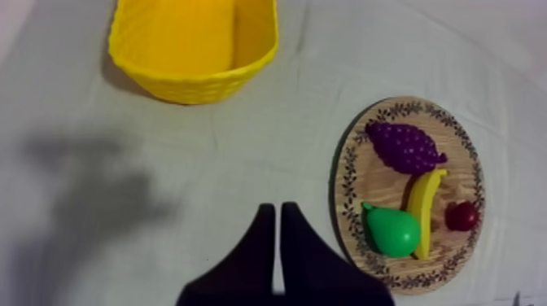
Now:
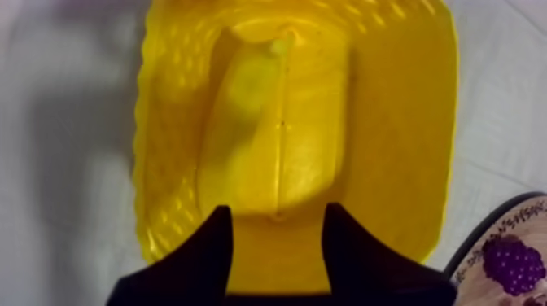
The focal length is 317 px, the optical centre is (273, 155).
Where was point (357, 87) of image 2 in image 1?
[241, 18]
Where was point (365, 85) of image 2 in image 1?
[245, 15]
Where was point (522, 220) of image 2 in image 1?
[401, 115]
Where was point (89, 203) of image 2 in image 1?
[71, 91]
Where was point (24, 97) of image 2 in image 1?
[41, 34]
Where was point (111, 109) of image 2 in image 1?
[98, 37]
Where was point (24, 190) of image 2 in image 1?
[25, 89]
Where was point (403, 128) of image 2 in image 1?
[259, 15]
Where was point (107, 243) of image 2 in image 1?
[77, 118]
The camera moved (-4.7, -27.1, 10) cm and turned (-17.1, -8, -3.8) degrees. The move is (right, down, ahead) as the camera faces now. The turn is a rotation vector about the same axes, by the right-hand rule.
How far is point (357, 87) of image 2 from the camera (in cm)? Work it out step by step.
In image 1: (241, 18)
Lens distortion: too large to triangulate
Depth by eye: about 26.6 cm
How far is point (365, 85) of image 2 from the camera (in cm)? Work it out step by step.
In image 1: (245, 15)
Lens distortion: too large to triangulate
Depth by eye: about 25.8 cm
